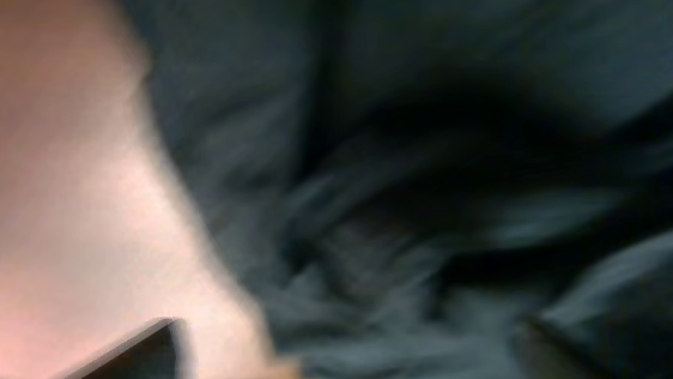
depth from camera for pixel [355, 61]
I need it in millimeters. About 117 mm
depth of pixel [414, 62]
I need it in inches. About 4.5 in
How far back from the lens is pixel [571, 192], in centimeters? About 11.9 cm
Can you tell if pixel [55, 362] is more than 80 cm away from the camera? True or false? False
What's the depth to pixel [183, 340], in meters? About 0.263 m
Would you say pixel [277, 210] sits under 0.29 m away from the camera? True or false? True
